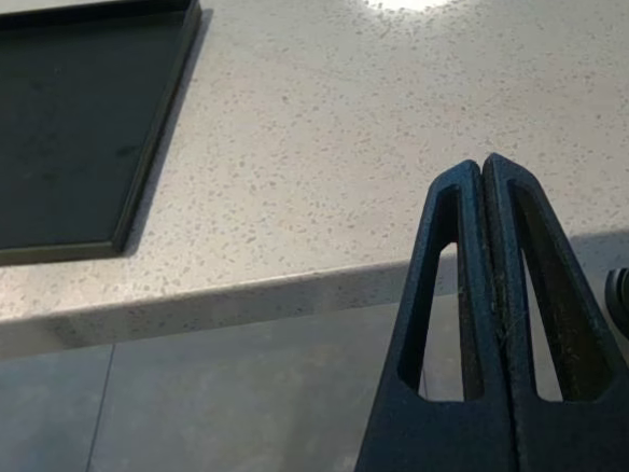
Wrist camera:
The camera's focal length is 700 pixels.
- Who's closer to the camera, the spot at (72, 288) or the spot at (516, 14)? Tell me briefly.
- Looks like the spot at (72, 288).
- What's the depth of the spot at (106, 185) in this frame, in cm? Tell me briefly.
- Roughly 44.3 cm.
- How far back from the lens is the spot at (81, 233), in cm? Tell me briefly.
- Somewhere near 42.4 cm.
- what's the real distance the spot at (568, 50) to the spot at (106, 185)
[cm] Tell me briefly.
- About 30.5 cm.
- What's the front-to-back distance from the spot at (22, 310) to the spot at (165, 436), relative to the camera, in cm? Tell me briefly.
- Roughly 83.9 cm farther from the camera.
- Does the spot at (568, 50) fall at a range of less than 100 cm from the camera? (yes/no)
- Yes
